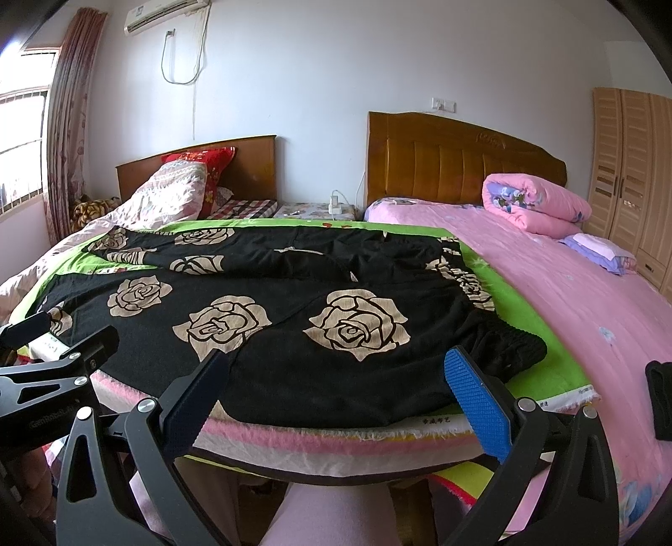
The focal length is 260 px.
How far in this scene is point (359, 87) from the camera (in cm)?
134.6

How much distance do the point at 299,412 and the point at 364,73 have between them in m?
1.830

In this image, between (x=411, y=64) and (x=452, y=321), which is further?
(x=411, y=64)

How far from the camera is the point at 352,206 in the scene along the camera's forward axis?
1580mm

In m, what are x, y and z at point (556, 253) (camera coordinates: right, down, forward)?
(0.942, -0.111, 0.827)

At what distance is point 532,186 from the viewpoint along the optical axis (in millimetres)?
984

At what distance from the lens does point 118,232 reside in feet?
1.706

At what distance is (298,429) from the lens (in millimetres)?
167

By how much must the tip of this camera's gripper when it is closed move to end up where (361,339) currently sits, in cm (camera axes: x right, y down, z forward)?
(2.2, 2.3, 12.3)

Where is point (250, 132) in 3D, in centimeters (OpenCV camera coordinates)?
(-58.9, -98.2, 148.0)

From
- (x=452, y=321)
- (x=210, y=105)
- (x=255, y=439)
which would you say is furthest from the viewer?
(x=210, y=105)

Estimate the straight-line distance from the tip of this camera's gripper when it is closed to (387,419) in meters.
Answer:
0.082

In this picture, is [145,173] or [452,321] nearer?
[452,321]

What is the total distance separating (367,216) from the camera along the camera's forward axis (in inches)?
56.94

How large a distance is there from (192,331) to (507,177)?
161.1cm

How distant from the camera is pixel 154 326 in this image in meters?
0.254

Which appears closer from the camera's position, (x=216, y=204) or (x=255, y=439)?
(x=255, y=439)

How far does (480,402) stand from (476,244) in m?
0.890

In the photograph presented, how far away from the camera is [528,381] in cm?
19.8

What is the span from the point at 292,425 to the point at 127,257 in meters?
0.499

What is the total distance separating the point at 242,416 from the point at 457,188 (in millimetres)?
1701

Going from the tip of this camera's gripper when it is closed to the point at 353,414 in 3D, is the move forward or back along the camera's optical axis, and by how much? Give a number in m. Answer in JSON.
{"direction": "forward", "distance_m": 0.042}

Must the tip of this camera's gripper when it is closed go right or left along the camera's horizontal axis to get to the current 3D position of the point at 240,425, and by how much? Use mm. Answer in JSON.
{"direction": "left", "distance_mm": 75}

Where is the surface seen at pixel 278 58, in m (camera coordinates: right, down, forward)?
(-0.398, -1.461, 1.229)

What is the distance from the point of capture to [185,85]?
4.103ft

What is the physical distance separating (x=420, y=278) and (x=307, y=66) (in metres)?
1.691

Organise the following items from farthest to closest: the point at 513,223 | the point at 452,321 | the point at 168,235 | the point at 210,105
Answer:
the point at 210,105 → the point at 513,223 → the point at 168,235 → the point at 452,321
